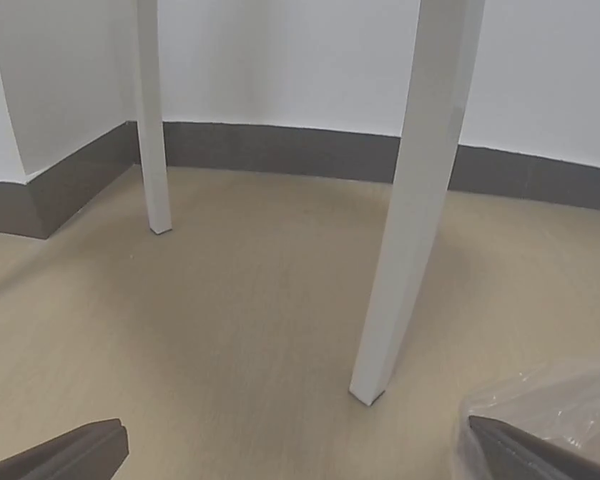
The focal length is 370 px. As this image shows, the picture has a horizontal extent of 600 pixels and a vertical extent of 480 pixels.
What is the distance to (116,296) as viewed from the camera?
40.5 centimetres

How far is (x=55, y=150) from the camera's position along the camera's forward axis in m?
0.494

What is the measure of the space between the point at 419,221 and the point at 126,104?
26.05 inches

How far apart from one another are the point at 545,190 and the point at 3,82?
3.040 ft

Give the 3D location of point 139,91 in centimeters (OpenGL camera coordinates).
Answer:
(-19.3, 17.9, -40.5)

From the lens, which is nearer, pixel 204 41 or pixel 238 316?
pixel 238 316

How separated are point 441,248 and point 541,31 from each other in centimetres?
42.0

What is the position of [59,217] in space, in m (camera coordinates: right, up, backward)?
(-0.375, 0.036, -0.514)

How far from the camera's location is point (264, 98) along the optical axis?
0.636 metres

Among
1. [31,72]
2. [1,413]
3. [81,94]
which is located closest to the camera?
[1,413]

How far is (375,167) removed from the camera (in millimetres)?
681

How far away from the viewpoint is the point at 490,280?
18.40 inches

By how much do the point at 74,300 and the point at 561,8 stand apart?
85.2 centimetres

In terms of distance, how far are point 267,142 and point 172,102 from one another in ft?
0.645

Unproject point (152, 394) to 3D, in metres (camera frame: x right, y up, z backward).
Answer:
(-0.132, -0.139, -0.305)

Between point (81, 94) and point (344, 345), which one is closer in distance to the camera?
point (344, 345)

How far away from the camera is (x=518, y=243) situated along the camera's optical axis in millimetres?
547

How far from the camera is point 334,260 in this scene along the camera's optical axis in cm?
48.8

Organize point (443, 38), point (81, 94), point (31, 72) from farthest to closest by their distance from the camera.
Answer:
point (81, 94), point (31, 72), point (443, 38)

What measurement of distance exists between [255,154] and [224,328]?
402 millimetres

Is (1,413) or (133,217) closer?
(1,413)

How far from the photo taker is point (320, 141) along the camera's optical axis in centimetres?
66.5

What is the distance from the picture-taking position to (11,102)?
15.34 inches
